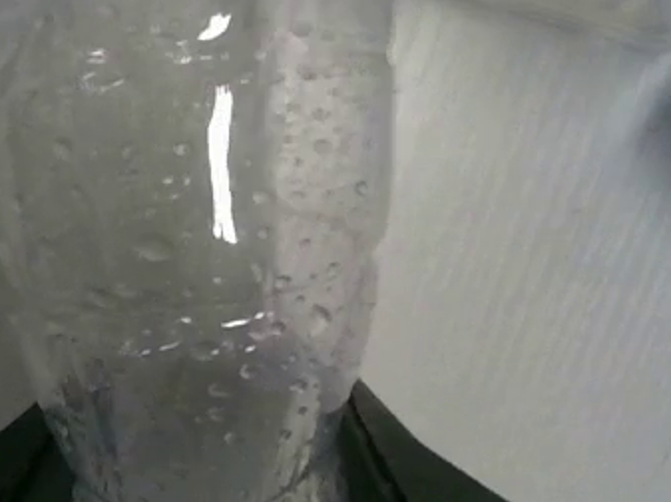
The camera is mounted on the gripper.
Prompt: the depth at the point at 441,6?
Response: Approximately 0.155 m.

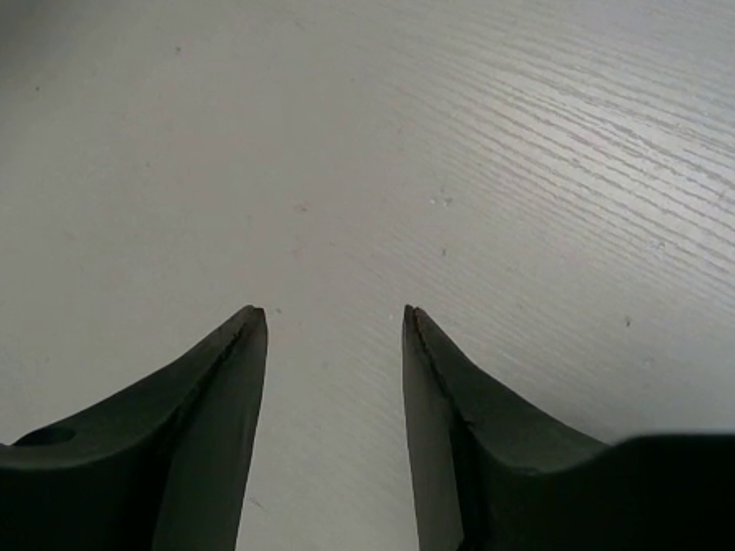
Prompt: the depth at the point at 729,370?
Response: Approximately 0.236 m.

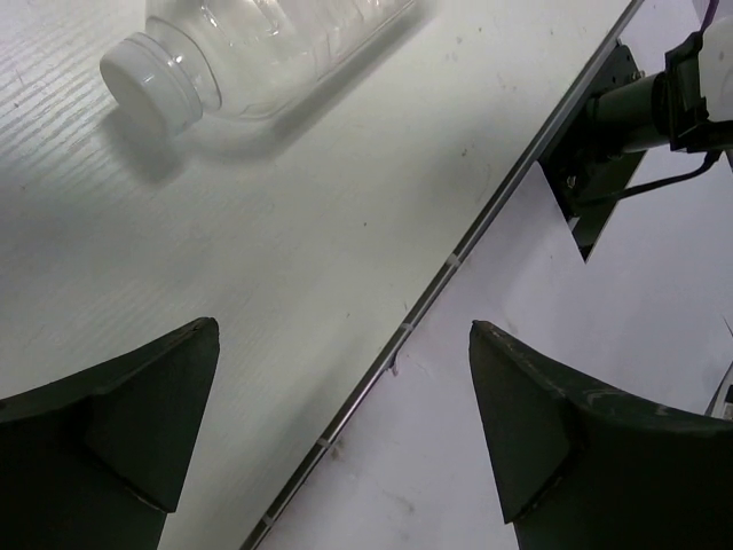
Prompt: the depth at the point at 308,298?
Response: Approximately 0.274 m.

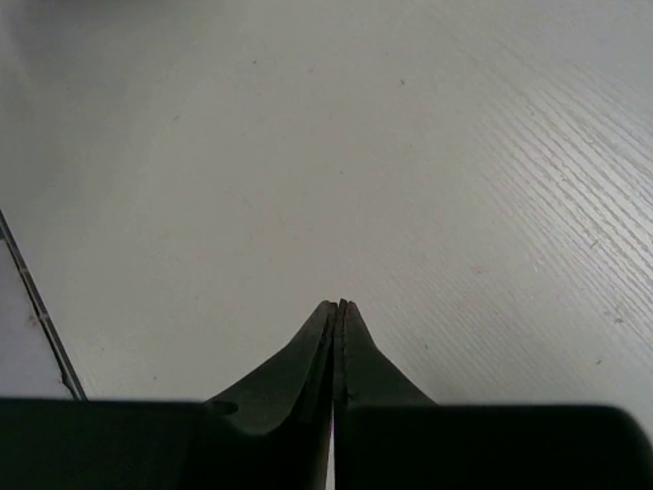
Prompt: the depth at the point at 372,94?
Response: Approximately 0.336 m.

